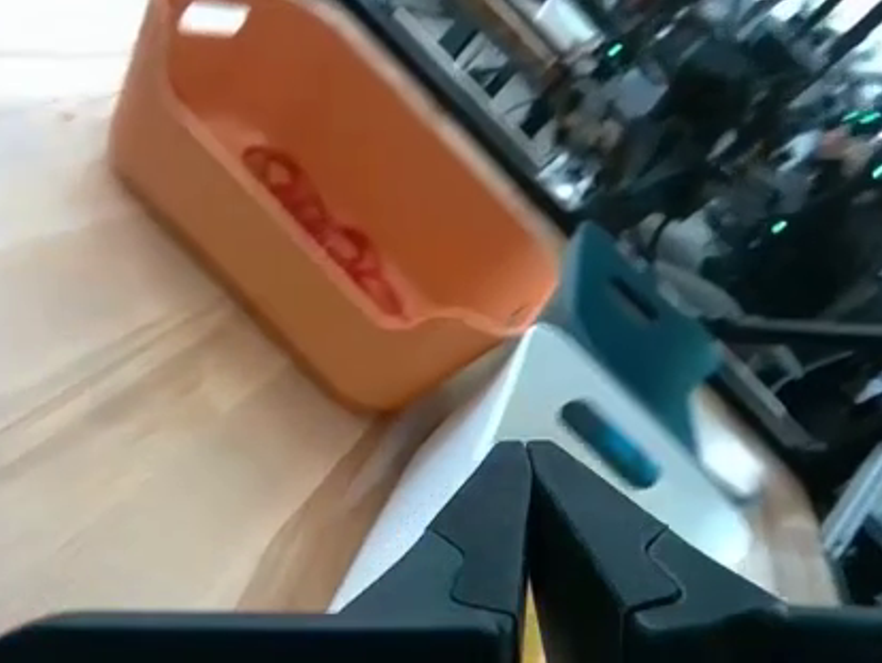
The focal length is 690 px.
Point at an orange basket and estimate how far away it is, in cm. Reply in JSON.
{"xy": [290, 154], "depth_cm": 39.7}
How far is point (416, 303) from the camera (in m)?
0.40
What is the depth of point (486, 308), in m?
0.40
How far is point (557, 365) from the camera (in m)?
0.31
